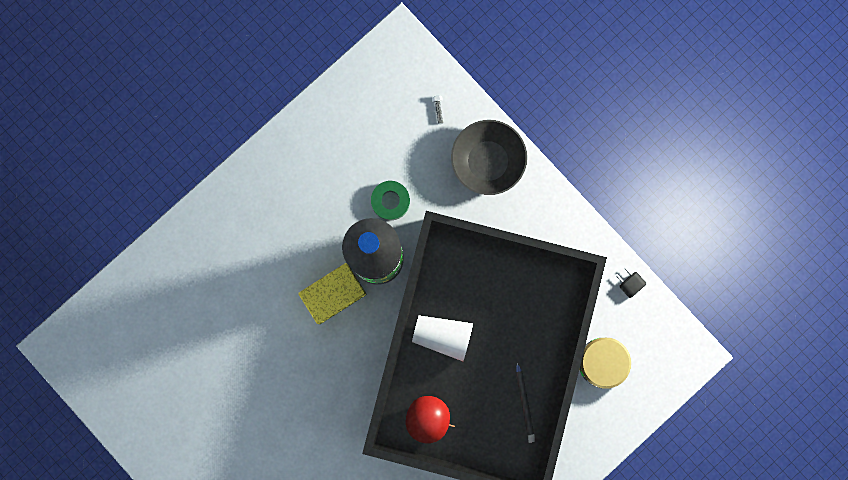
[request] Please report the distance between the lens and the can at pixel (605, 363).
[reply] It's about 6.5 ft away.
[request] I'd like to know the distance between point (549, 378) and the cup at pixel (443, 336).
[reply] Around 0.7 ft, point to point.
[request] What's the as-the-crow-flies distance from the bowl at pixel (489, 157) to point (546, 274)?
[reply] About 0.7 ft apart.
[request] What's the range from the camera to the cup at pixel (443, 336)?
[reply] I'd estimate 6.4 ft.
